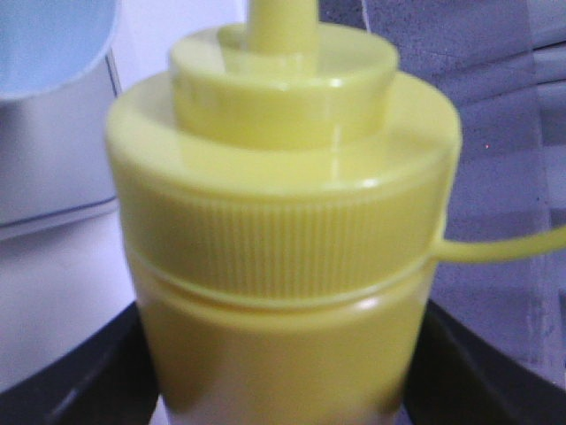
[request] Is the spot at (255, 309) set back farther from the camera than the spot at (17, 220)?
(A) Yes
(B) No
[reply] B
[request] Under 30 centimetres from the camera, the spot at (489, 150)?
(A) Yes
(B) No
[reply] B
[request] From where this photo was taken, how far away is the spot at (425, 267)?
(A) 2.0 centimetres
(B) 3.9 centimetres
(C) 7.8 centimetres
(D) 1.0 centimetres
[reply] C
[request] Is the spot at (156, 140) farther from the camera than the spot at (87, 109)?
(A) Yes
(B) No
[reply] B
[request] Where along the depth axis is the spot at (301, 220), counting from the camera?
(A) 2.7 centimetres
(B) 2.0 centimetres
(C) 5.4 centimetres
(D) 3.8 centimetres
[reply] C
[request] For the log: distance between the spot at (17, 220) and the spot at (255, 309)?
(A) 29.6 centimetres
(B) 15.3 centimetres
[reply] B
